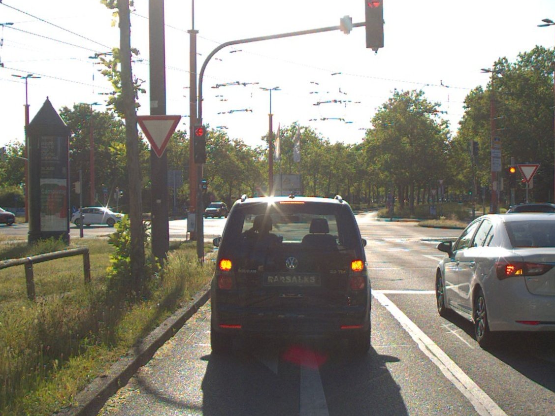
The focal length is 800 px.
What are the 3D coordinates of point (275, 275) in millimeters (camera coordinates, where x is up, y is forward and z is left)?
(-656, 8053, 25)

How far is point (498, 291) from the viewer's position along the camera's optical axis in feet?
28.1

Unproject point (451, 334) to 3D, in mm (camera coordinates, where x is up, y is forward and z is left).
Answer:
(-1466, 9600, -2117)

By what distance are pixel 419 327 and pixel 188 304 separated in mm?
3278

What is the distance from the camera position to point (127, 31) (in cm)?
1228

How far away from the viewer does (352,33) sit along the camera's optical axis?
17.0m

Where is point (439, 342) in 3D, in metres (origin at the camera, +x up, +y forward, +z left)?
(-1.47, 9.05, -1.85)

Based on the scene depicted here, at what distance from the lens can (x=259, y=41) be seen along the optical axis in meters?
17.8

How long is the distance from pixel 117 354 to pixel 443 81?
29.0m

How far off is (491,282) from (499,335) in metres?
0.56

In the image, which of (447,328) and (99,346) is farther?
(447,328)

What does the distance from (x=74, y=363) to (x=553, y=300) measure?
4.70 metres

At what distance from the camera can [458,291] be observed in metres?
10.6

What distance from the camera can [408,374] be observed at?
753cm

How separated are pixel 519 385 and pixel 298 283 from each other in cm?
232

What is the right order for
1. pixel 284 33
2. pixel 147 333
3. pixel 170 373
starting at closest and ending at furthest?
pixel 170 373, pixel 147 333, pixel 284 33

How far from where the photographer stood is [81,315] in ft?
30.4

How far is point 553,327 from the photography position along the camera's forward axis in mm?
8054

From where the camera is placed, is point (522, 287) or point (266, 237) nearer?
point (522, 287)

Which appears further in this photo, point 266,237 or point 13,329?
point 266,237

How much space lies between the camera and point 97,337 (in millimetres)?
8106

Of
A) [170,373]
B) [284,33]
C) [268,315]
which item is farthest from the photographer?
[284,33]

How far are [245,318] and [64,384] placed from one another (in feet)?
7.32
